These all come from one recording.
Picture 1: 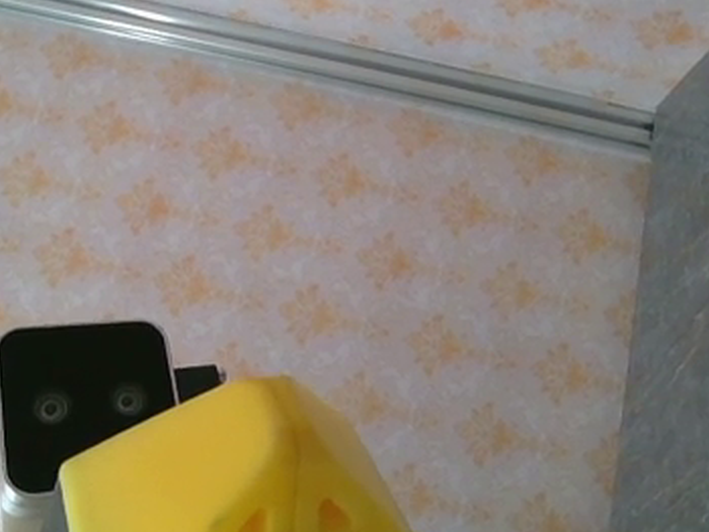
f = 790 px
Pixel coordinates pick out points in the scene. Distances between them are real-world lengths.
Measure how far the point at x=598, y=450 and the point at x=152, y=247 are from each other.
around 465 millimetres

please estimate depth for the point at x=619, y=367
around 766 millimetres

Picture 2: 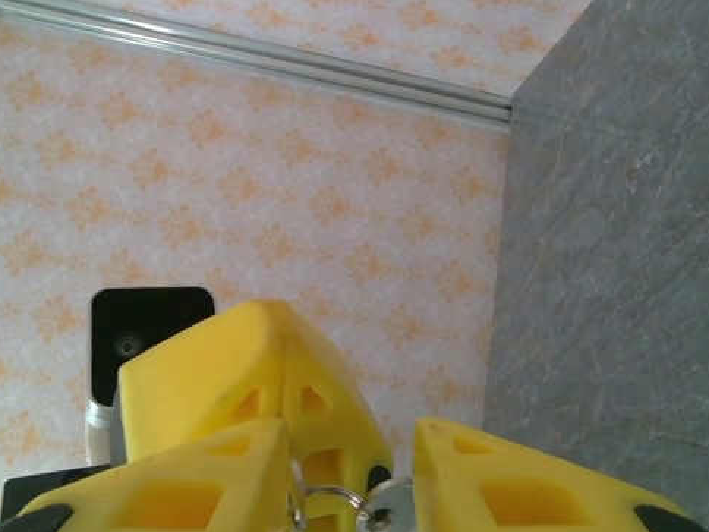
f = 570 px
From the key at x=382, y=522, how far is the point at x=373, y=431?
around 19 millimetres

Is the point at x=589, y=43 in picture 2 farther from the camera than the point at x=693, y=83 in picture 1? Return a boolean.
false

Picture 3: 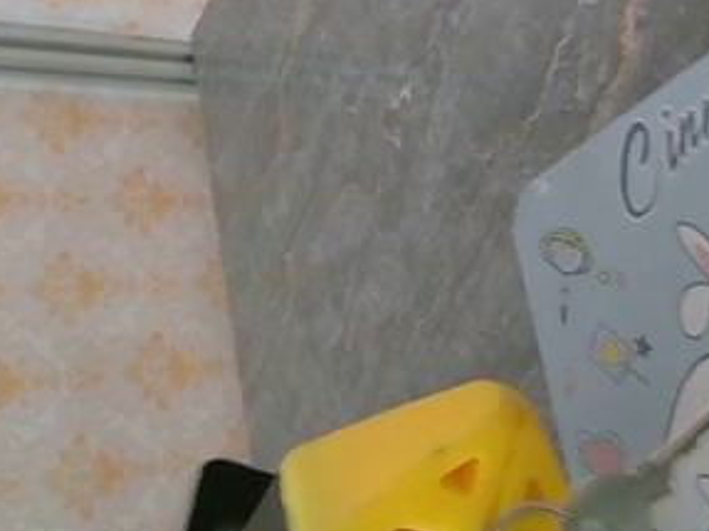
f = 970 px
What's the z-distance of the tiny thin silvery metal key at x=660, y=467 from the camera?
around 225 millimetres

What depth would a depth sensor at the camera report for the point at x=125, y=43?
around 823 millimetres

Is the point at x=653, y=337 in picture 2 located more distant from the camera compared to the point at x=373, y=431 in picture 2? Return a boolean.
true

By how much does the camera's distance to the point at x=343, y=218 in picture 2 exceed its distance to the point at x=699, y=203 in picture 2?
around 413 millimetres

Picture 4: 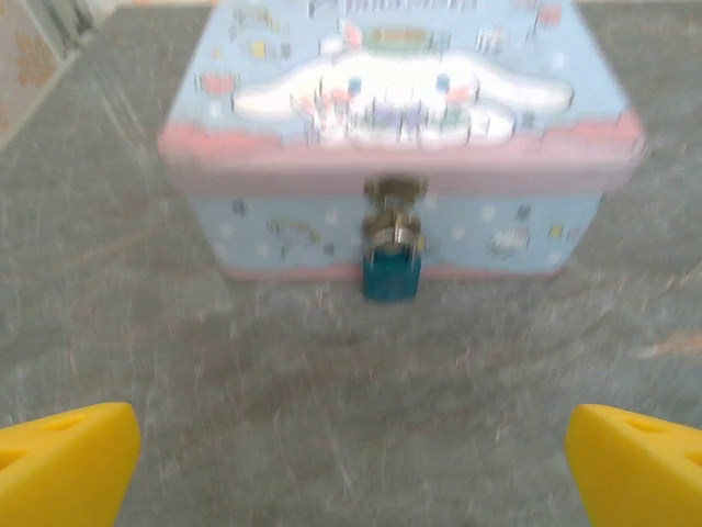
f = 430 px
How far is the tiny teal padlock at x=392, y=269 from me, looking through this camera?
around 181 millimetres

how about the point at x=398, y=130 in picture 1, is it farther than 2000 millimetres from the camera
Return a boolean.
false

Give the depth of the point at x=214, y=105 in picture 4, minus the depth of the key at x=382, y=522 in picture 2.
49 millimetres

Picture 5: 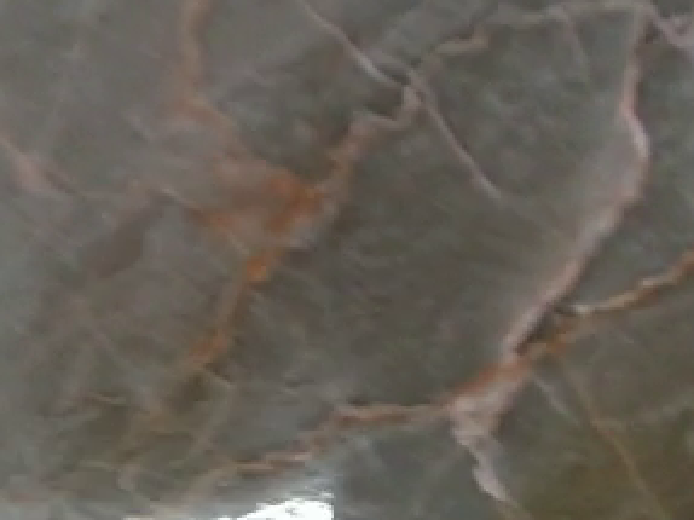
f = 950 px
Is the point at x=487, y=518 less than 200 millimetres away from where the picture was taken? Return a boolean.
true

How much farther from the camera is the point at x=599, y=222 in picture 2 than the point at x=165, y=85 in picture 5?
400 millimetres

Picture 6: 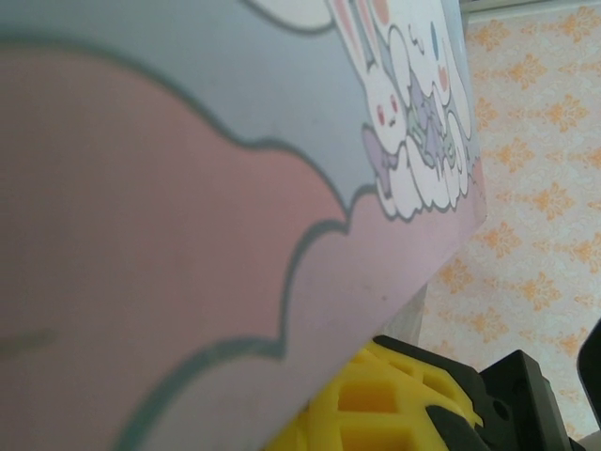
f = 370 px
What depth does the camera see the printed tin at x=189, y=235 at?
around 45 millimetres

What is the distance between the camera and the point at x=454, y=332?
around 625 millimetres

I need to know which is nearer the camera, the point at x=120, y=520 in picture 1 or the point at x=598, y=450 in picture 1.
the point at x=120, y=520 in picture 1

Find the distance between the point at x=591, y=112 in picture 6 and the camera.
around 561 millimetres

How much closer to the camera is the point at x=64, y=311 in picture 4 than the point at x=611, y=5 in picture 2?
321 millimetres

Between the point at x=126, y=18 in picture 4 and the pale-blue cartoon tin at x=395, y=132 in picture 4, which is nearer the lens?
the pale-blue cartoon tin at x=395, y=132 in picture 4

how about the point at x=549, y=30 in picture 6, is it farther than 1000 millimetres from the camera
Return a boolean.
false

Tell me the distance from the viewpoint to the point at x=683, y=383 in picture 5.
around 87 millimetres

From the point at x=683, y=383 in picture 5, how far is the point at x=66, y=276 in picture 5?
around 58 millimetres

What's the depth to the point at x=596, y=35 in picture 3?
around 352 millimetres

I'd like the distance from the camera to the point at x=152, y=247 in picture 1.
around 766 millimetres

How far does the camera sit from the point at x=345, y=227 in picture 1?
around 786 millimetres

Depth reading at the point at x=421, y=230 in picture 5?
around 86 millimetres

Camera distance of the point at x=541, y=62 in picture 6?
around 601 millimetres

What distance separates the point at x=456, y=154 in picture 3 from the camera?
around 445 millimetres

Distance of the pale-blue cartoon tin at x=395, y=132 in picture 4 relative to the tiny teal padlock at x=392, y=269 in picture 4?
around 56 millimetres

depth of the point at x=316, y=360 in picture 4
around 186 millimetres

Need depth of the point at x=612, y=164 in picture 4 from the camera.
around 147 millimetres

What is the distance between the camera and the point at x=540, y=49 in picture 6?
around 603 millimetres

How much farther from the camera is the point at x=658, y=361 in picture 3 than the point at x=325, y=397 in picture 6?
160 millimetres

